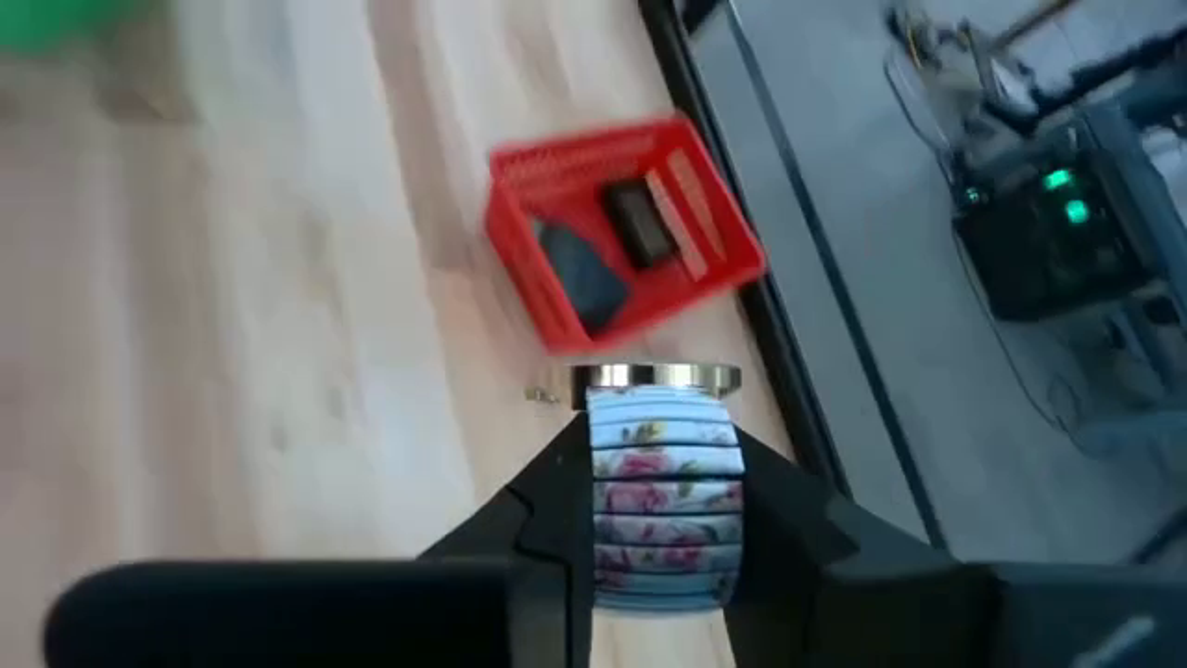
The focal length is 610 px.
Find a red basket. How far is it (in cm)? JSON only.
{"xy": [549, 175], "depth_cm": 34.6}
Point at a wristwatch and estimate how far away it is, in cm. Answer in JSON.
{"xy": [670, 470], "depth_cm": 8.8}
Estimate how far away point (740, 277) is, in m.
0.36
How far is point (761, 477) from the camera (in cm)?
7.9
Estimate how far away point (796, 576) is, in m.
0.06
